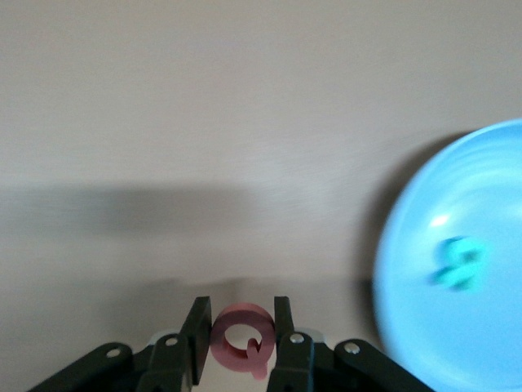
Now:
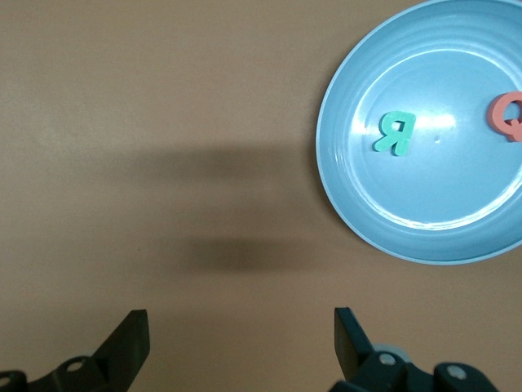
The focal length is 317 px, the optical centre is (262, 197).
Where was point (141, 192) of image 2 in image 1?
[111, 337]
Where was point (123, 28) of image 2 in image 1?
[109, 107]
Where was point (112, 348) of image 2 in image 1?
on the gripper
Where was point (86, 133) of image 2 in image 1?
[28, 247]
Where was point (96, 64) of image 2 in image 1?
[60, 150]
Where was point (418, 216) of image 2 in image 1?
[489, 367]
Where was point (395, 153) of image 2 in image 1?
[463, 289]
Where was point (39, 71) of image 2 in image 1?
out of view
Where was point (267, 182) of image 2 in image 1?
[299, 322]
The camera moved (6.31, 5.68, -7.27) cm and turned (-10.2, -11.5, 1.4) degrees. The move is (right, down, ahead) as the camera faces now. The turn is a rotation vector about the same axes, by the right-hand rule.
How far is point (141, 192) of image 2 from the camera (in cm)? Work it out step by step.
Same point in image 1: (111, 337)
Lens distortion: small
With the camera's turn undone = (111, 337) rotated by (10.2, 11.5, -1.4) degrees = (192, 269)
Shift in y = 269 - 192 = 77 px
Pixels from centre = 269 - 197 = 72 px
Depth = (focal length × move down - pixels from centre × move ahead) / shift = (317 × 5.68 - 72 × (-7.27)) / 77 = (1800.56 - (-523.44)) / 77 = 2324 / 77 = 30.2 cm
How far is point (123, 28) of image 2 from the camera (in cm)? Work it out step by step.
Same point in image 1: (109, 107)
Lens distortion: small
With the camera's turn undone = (109, 107) rotated by (10.2, 11.5, -1.4) degrees = (172, 55)
Shift in x = 172 - 123 = 49 px
Pixels from centre = 172 - 262 = -90 px
Depth = (focal length × move right - pixels from centre × move ahead) / shift = (317 × 6.31 - (-90) × (-7.27)) / 49 = (2000.27 - 654.3) / 49 = 1345.97 / 49 = 27.5 cm
